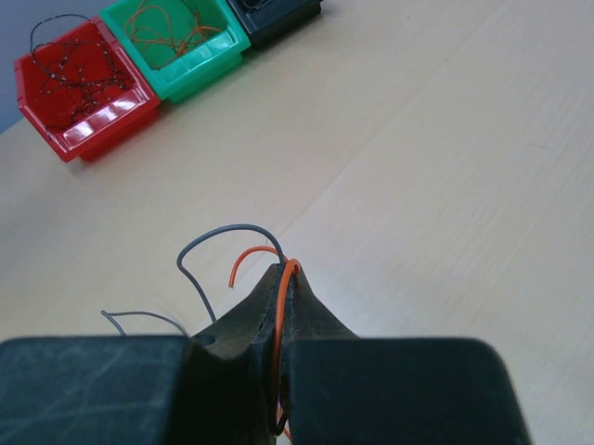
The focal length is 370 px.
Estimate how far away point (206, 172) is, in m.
0.35
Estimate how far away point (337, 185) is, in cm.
29.2
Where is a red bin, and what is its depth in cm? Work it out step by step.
Location: (81, 122)
Edges: (32, 124), (130, 59)
Size in the image = sqrt((130 - 32)^2 + (124 - 59)^2) = 118 px
Real size: about 11.9 cm
Distance from the camera = focal length * real size / size in the image = 370 * 11.9 / 118 = 37.3 cm
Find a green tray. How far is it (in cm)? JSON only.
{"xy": [174, 81], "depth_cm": 39.5}
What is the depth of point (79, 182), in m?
0.40
